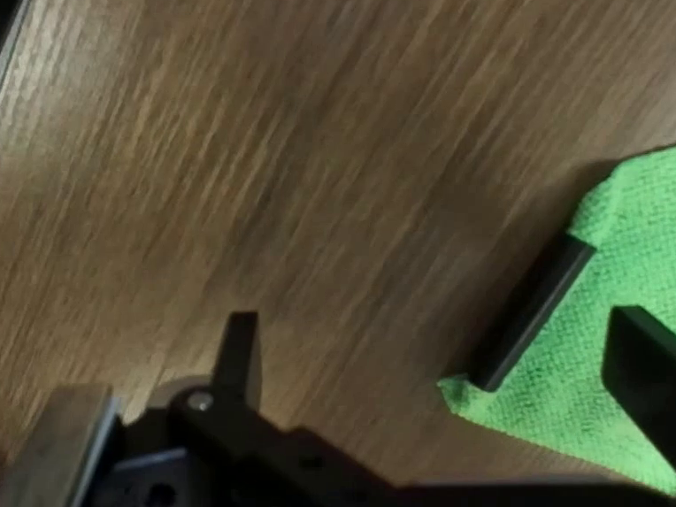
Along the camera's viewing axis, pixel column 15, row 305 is 175 millimetres out.
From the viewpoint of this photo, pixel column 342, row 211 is 174 millimetres away.
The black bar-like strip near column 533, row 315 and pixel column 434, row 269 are 29 millimetres apart.
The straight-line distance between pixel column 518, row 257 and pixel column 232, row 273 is 80 millimetres.
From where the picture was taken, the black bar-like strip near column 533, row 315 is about 178 millimetres away.
